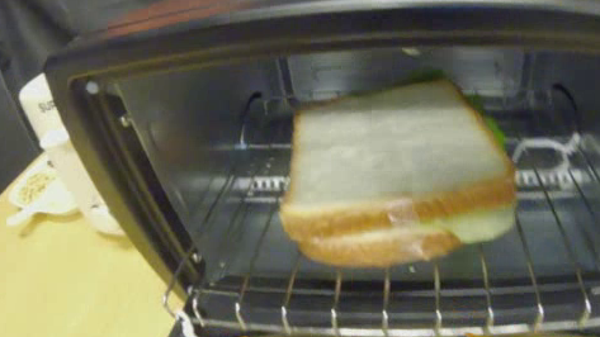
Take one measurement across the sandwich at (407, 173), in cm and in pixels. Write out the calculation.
Physical size ≈ 10.4 cm
Edges: (283, 200), (505, 153)
Apparent size = sqrt((505 - 283)^2 + (200 - 153)^2) = 227 px
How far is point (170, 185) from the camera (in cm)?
19.5
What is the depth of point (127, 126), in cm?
15.7
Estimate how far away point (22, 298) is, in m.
0.277
